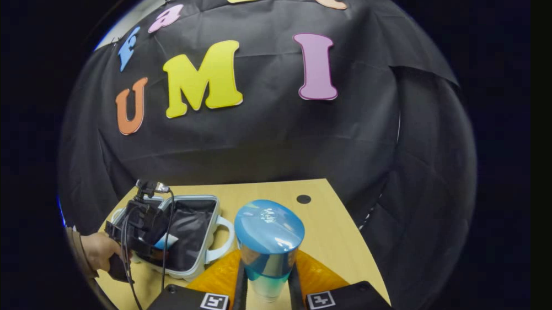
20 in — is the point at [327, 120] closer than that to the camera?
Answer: no
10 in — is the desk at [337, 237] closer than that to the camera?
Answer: no
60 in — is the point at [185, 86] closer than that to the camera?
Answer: yes
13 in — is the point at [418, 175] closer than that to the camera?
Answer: no
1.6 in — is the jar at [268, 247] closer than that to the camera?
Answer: no
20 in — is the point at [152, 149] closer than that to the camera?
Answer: no
